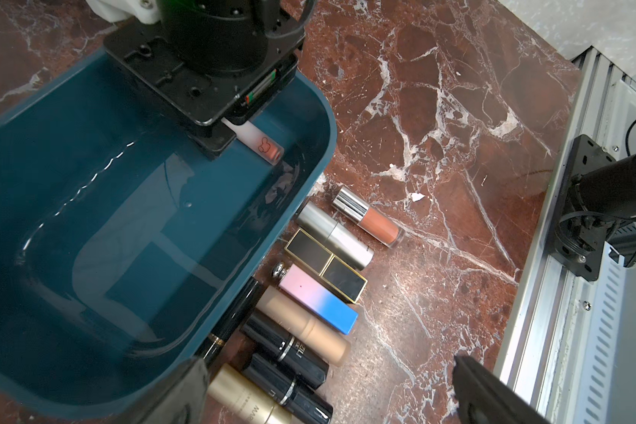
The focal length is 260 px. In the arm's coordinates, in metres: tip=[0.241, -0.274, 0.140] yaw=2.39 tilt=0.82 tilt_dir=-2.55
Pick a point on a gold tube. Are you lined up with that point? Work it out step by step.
Gold tube: at (252, 409)
Going straight down, the gripper lands at: (293, 341)
Gap right in the image: about -0.027 m
Gap up in the image: about -0.042 m
Image right, in the arm's axes = (cos(yaw), sin(yaw)) = (cos(2.39), sin(2.39)) = (-0.731, 0.683)
Image up, in the arm's axes = (-sin(yaw), cos(yaw)) = (-0.683, -0.731)
Move = gap right * image right + gap up * image up = -0.027 * (-0.731, 0.683) + (-0.042) * (-0.683, -0.731) = (0.048, 0.012) m
Goal = tip + move = (0.241, -0.274) + (0.048, 0.012) = (0.289, -0.262) m
Length of the move = sqrt(0.048^2 + 0.012^2) = 0.049 m
Lined up (within 0.02 m)? 0.049 >= 0.02, so no
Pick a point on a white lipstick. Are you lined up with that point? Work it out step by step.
White lipstick: at (259, 142)
Going straight down, the gripper lands at: (293, 341)
Gap right in the image: about -0.039 m
Gap up in the image: about 0.163 m
Image right, in the arm's axes = (cos(yaw), sin(yaw)) = (cos(2.39), sin(2.39)) = (-0.731, 0.683)
Image up, in the arm's axes = (-sin(yaw), cos(yaw)) = (-0.683, -0.731)
Move = gap right * image right + gap up * image up = -0.039 * (-0.731, 0.683) + 0.163 * (-0.683, -0.731) = (-0.083, -0.146) m
Goal = tip + move = (0.241, -0.274) + (-0.083, -0.146) = (0.158, -0.420) m
Length of the move = sqrt((-0.083)^2 + (-0.146)^2) = 0.168 m
Lined up (within 0.02 m)? 0.168 >= 0.02, so no
